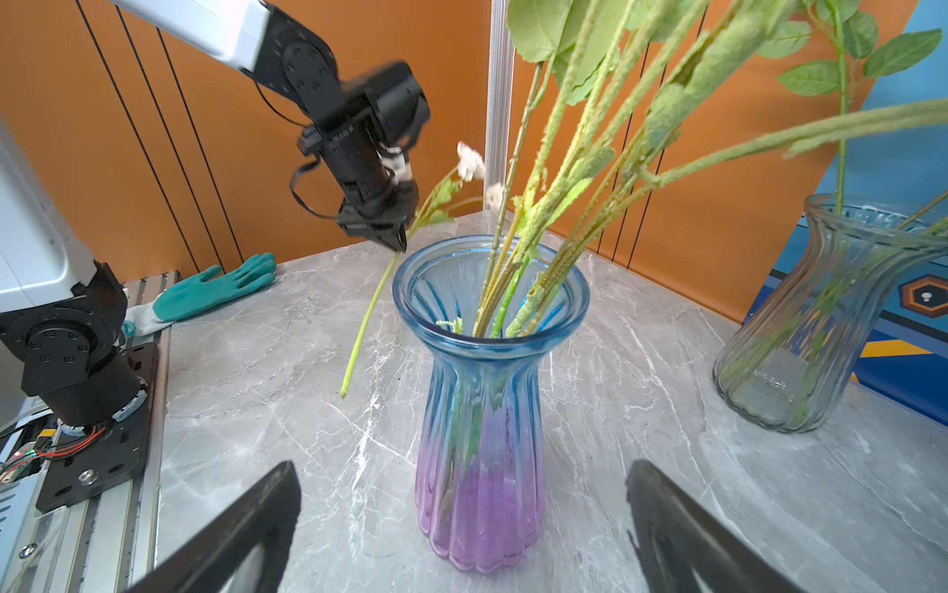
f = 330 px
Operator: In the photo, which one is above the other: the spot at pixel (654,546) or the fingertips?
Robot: the fingertips
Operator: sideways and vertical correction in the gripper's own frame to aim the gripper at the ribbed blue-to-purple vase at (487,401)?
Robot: 1.1 cm right, 3.8 cm down
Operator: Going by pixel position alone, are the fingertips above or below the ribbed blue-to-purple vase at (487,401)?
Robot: below
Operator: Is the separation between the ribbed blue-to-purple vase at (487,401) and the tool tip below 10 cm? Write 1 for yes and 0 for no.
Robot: 1
